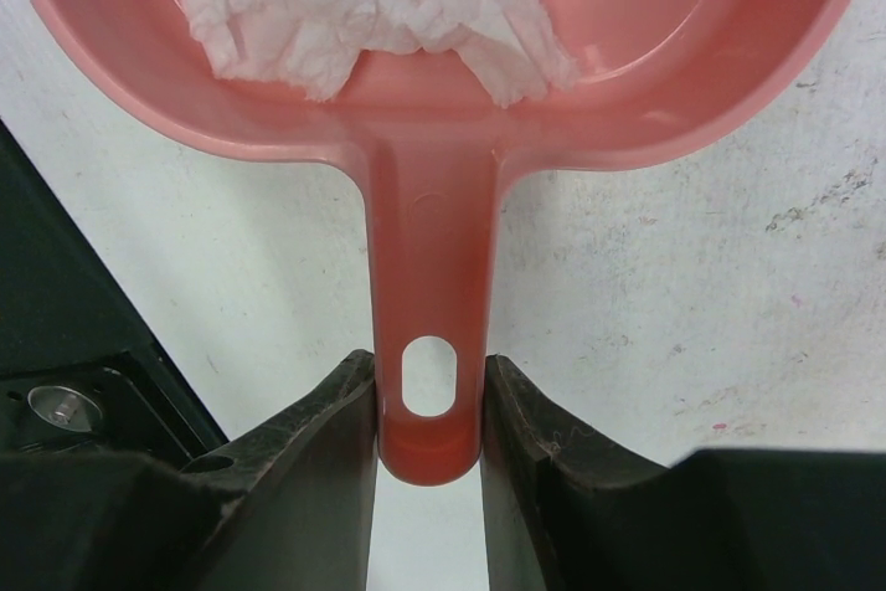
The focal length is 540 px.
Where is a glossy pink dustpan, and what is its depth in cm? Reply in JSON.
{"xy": [689, 61], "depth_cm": 11.5}
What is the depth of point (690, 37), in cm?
11.6
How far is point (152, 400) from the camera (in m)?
0.229
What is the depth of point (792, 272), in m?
0.177
